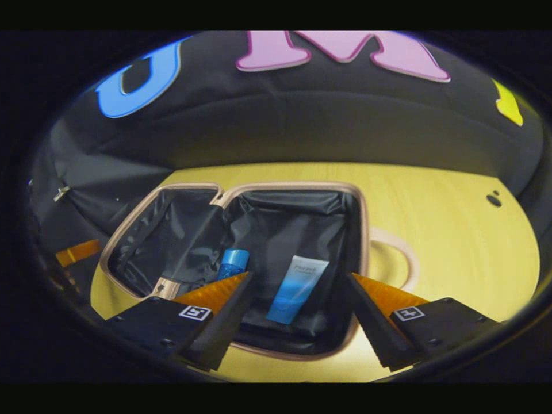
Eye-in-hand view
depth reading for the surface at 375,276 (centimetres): 19.4
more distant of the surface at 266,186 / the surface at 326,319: surface at 266,186
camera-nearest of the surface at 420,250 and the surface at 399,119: surface at 420,250
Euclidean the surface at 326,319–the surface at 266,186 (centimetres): 24.5
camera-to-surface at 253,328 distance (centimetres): 17.3
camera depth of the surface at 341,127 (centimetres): 30.4
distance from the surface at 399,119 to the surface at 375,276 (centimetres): 33.7
